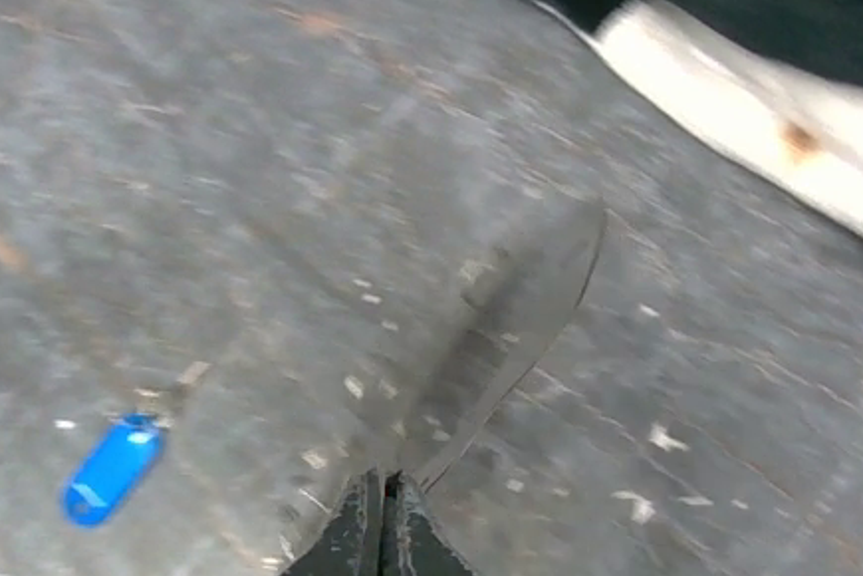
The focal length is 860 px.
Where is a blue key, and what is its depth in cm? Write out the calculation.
Pixel: (114, 471)
Endpoints: (72, 521), (154, 419)
Span in pixels = sqrt((154 - 72)^2 + (521 - 419)^2) = 131 px
Real span ≈ 5.0 cm
Distance from the camera = focal length * real span / span in pixels = 860 * 5.0 / 131 = 32.8 cm
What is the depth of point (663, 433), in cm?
28.5
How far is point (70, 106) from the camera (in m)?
0.388
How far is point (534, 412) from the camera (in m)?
0.298
